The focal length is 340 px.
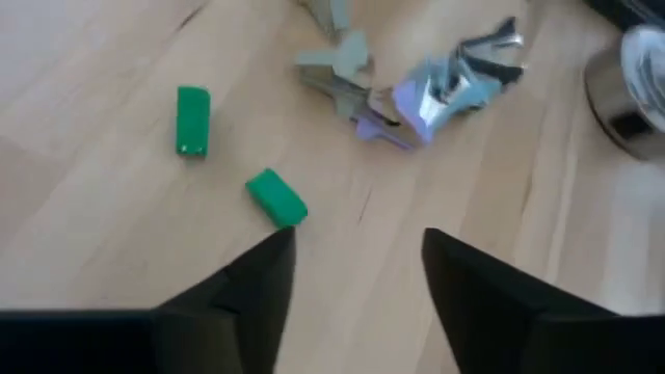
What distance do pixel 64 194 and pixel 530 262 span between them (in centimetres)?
31.5

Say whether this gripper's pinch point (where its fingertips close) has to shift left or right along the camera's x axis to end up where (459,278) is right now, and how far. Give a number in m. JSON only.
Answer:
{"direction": "right", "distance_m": 0.020}

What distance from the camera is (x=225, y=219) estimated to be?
0.201 m

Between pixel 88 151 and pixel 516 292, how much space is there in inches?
8.44

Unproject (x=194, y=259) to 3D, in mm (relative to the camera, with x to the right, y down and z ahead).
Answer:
(-77, 41, 191)

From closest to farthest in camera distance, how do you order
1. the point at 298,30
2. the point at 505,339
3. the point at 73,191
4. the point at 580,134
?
the point at 505,339 < the point at 73,191 < the point at 298,30 < the point at 580,134

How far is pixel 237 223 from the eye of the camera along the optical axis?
20.3 centimetres

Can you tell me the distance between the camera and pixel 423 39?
28.6 cm

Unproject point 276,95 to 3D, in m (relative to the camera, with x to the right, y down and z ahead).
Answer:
(-0.038, -0.063, 0.232)

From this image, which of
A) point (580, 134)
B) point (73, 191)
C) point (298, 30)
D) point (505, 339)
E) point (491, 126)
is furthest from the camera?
point (580, 134)

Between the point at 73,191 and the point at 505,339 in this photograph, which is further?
the point at 73,191

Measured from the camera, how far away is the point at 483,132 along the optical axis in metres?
0.281

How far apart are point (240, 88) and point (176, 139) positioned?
58 mm

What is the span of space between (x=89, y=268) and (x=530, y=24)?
41.6cm

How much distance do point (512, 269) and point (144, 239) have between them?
0.181 metres

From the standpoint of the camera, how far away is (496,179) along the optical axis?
274mm

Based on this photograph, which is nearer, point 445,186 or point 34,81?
point 34,81

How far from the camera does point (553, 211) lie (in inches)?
11.19

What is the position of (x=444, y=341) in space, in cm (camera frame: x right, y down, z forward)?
(7.5, 10.3, 22.5)

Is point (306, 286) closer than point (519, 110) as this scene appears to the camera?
Yes

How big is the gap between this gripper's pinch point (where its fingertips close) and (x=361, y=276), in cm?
11.7

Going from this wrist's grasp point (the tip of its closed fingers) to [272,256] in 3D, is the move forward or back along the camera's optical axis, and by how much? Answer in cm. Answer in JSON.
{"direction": "back", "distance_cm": 2.6}

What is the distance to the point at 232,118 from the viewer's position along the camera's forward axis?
21.8cm

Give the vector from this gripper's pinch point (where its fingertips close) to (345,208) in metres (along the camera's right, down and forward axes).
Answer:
(-0.001, -0.004, 0.118)

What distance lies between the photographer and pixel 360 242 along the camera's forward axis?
22.4 cm

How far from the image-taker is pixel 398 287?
225 millimetres

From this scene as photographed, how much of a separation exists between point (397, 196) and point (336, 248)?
60 millimetres
